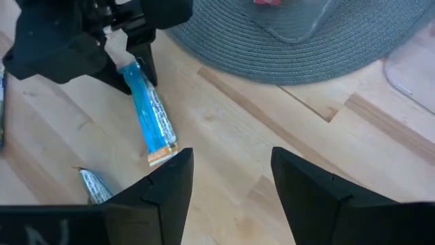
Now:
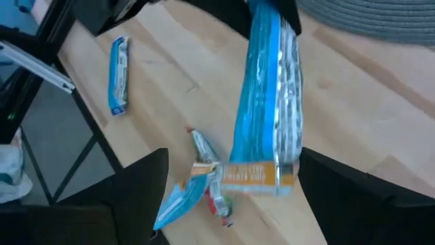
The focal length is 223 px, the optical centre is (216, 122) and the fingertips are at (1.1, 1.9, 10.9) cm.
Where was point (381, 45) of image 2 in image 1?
[250, 84]
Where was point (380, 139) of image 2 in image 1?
[254, 163]
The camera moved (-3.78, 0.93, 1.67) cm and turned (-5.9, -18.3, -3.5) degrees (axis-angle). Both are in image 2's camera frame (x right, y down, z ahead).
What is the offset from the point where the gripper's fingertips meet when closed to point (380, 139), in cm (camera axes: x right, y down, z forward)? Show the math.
In image 1: (254, 163)
Lens distortion: small
With the camera's turn undone = (254, 163) rotated by (5.9, 18.3, 3.5) degrees = (331, 147)
Disparity in x = 331 − 380 = -49 px
Pixels from centre = 331 − 216 = 115 px
Depth = (focal length × move right − pixels from centre × move ahead) ÷ disparity = (223 × (-3.78) − 115 × 1.67) ÷ (-49) = (-842.94 − 192.05) ÷ (-49) = -1034.99 ÷ (-49) = 21.1 cm
Right of the camera ≈ 15.7 cm
Down from the camera ≈ 1.7 cm
Offset = (right, down, depth) − fingertips = (15.7, 1.7, 21.1) − (1.1, 1.9, 10.9) = (14.6, -0.2, 10.2) cm
Between the fingers? no
